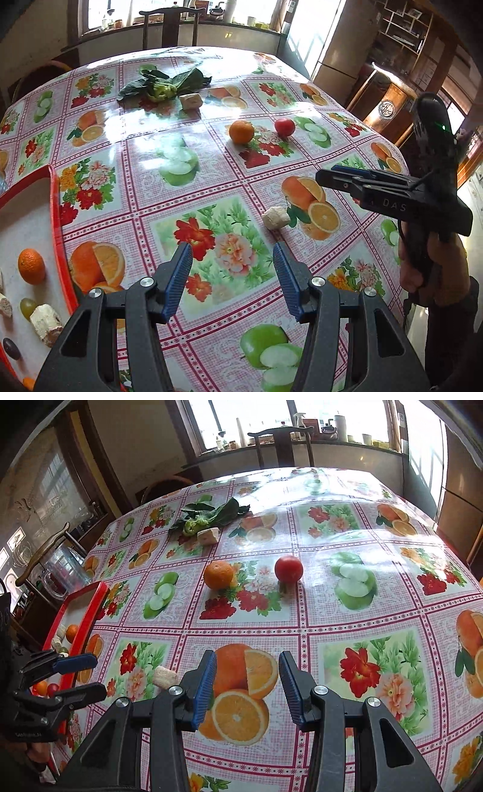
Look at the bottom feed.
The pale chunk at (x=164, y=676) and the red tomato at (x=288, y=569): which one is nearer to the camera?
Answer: The pale chunk
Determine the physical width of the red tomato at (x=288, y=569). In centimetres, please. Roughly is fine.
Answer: 3 centimetres
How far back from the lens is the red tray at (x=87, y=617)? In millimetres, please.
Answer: 236 millimetres
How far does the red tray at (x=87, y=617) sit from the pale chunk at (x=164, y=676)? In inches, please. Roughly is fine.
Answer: 9 inches
